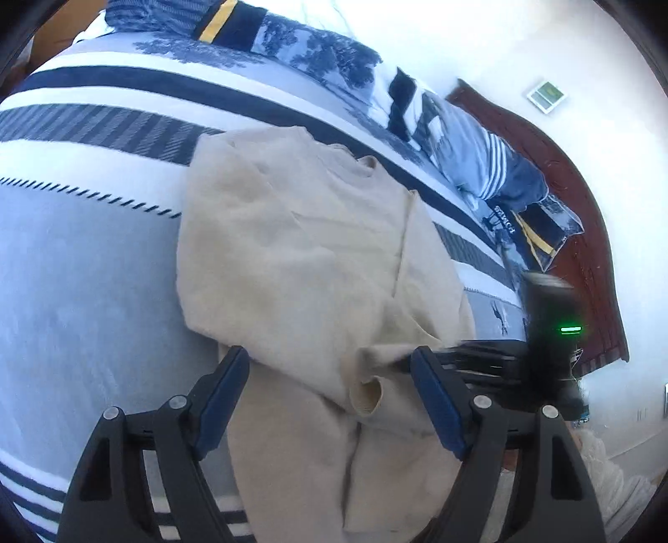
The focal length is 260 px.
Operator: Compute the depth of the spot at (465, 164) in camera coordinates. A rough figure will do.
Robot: The depth is 0.74 metres.
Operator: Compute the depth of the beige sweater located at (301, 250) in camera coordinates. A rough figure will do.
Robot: The depth is 0.23 metres.
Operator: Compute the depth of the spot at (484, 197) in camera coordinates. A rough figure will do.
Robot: The depth is 0.86 metres.
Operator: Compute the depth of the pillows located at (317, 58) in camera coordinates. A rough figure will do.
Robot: The depth is 0.56 metres.
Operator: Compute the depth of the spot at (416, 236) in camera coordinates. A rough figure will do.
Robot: The depth is 0.42 metres.
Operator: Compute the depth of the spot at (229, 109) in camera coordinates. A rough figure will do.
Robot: The depth is 0.32 metres.
